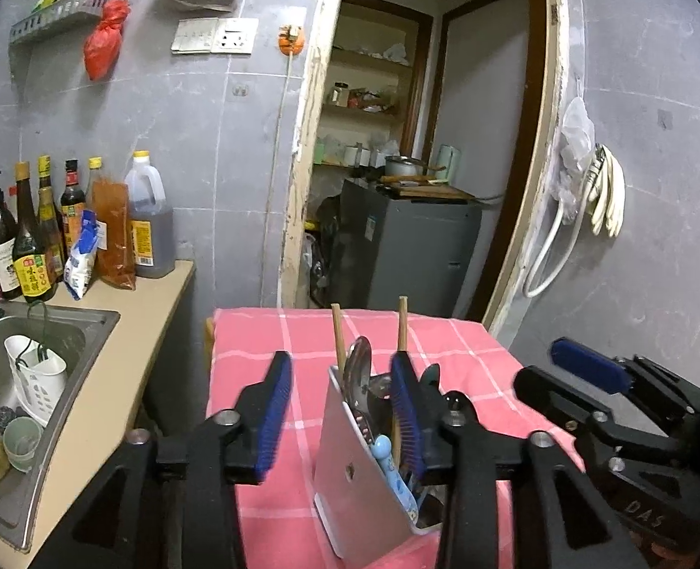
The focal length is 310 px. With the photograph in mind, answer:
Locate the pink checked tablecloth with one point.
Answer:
[258, 345]

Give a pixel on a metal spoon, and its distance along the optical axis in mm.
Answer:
[357,365], 153 mm

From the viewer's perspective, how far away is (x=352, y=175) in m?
1.831

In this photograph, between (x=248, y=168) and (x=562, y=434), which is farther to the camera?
(x=248, y=168)

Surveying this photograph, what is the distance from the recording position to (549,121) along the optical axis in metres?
0.681

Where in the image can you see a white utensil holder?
(354, 489)

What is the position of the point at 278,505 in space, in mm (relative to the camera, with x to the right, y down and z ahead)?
(-62, 198, 216)

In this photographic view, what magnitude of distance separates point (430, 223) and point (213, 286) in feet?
2.737

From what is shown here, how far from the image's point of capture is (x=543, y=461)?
2.21 inches

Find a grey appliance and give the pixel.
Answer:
[412,245]

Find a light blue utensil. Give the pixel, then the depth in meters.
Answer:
[387, 454], 0.161 meters

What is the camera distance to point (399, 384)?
0.329ft

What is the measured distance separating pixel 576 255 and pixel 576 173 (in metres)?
0.254

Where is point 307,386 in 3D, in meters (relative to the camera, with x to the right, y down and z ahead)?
(-0.051, 0.122, 0.350)

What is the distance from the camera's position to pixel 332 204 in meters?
1.596

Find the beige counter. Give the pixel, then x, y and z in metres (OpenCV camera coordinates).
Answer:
(148, 325), at (-0.313, 0.065, 0.398)

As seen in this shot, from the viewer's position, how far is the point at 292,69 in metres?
0.494

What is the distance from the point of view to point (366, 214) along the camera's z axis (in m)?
1.220

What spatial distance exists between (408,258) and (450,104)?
39.71 inches

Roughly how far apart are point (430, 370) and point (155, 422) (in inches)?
39.18

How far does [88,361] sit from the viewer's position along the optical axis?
0.288 m

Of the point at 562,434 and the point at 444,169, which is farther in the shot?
the point at 444,169

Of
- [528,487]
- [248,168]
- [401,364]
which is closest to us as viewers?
[528,487]
